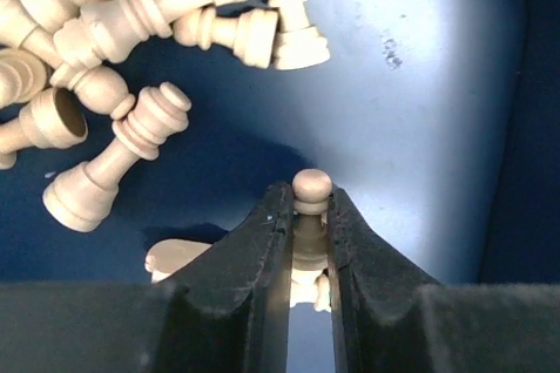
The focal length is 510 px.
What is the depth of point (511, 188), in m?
0.165
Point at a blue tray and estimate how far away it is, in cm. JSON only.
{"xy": [466, 114], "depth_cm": 16.6}
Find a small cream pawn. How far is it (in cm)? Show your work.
Pixel: (244, 33)
Opposite edges: (175, 22), (273, 41)
Size in the image = sqrt((273 - 175)**2 + (41 - 22)**2) = 100 px
Physical size ~ 2.7 cm
Depth = focal length * physical size / size in the image = 510 * 2.7 / 100 = 13.8 cm
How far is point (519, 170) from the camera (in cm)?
16.1
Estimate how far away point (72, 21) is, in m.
0.126
